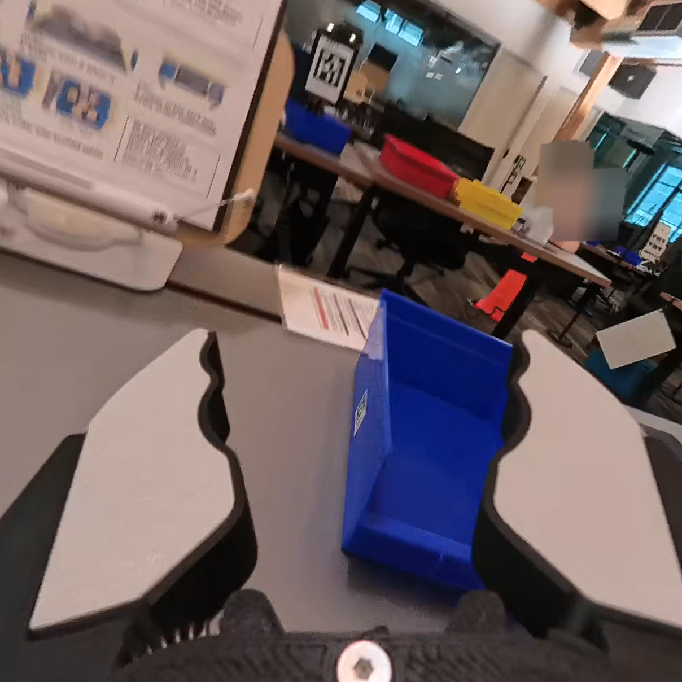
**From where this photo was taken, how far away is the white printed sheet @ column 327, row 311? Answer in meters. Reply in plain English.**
The white printed sheet @ column 327, row 311 lies at roughly 0.653m from the camera.

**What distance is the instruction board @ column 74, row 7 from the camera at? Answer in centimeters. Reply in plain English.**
The distance between the lens and the instruction board @ column 74, row 7 is 40.5cm.

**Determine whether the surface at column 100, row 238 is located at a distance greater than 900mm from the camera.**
No

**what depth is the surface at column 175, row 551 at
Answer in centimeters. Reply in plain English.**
Looking through the camera, the surface at column 175, row 551 is about 6.7cm away.

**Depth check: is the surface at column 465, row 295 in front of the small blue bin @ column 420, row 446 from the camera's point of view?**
No

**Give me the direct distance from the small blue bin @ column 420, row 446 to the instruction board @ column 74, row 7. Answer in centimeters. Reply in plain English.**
The vector from the small blue bin @ column 420, row 446 to the instruction board @ column 74, row 7 has a length of 50.4cm.

